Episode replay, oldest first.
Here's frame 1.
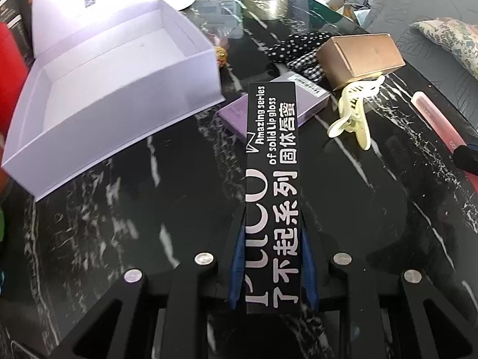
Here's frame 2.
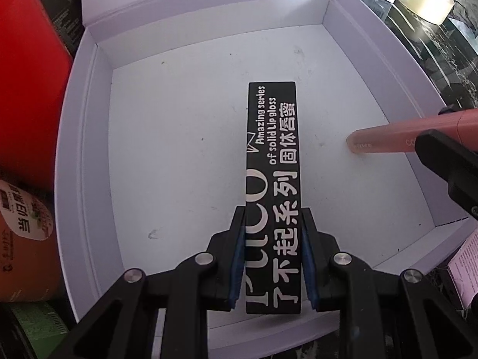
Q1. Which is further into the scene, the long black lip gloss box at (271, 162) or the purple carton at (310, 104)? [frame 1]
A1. The purple carton

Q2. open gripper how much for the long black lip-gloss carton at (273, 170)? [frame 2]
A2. About 1.0 in

